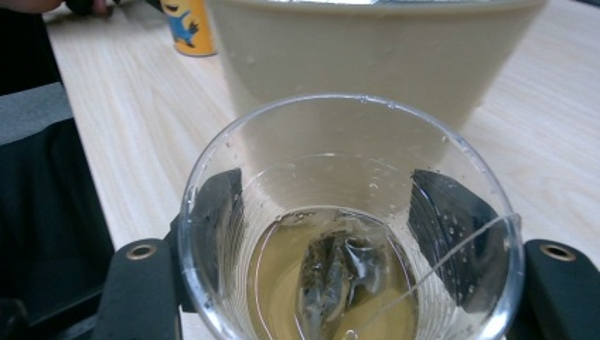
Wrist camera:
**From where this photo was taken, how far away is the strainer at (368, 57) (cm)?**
10.4

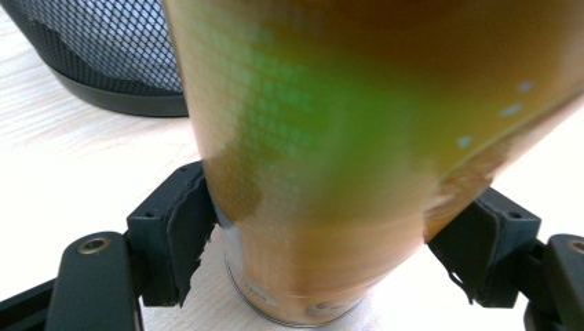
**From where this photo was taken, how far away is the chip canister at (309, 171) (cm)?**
4.6

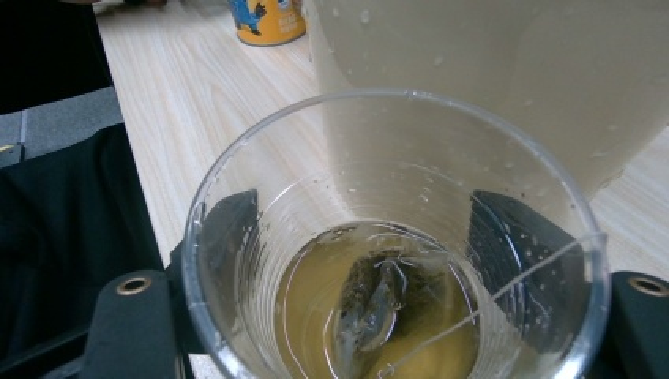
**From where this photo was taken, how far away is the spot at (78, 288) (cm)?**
24.0

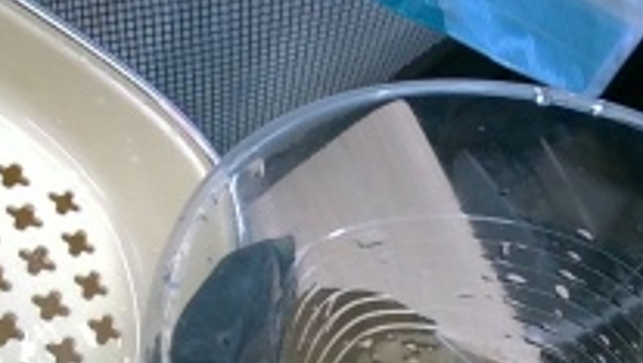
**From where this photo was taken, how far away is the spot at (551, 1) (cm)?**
18.1

